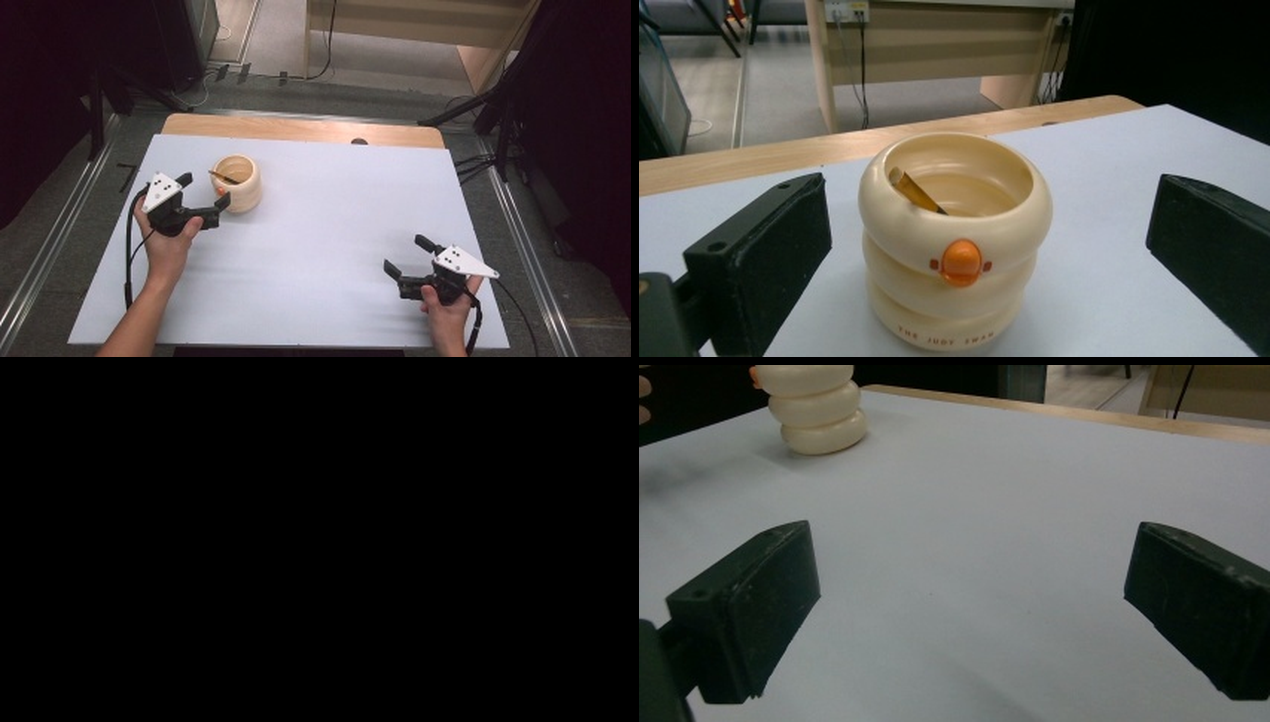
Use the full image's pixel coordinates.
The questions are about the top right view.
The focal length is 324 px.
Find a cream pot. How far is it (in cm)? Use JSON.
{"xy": [955, 239], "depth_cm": 13.6}
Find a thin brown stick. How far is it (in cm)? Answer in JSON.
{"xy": [915, 193], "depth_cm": 13.9}
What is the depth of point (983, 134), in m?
0.463
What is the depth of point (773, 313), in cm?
6.6
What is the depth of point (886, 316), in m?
0.183
